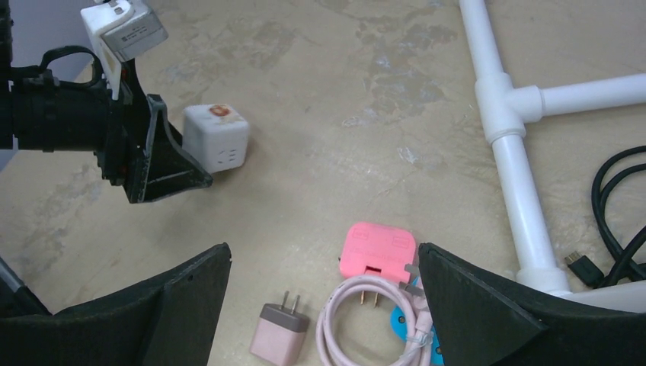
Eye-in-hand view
Is the plug located on the left relative to the gripper in this image? (yes/no) Answer: no
Distance the end effector must still advance to draw level with the plug? Answer: 3.2 in
Please find the distance between the socket and the gripper's fingertips. Answer: 9.4 in
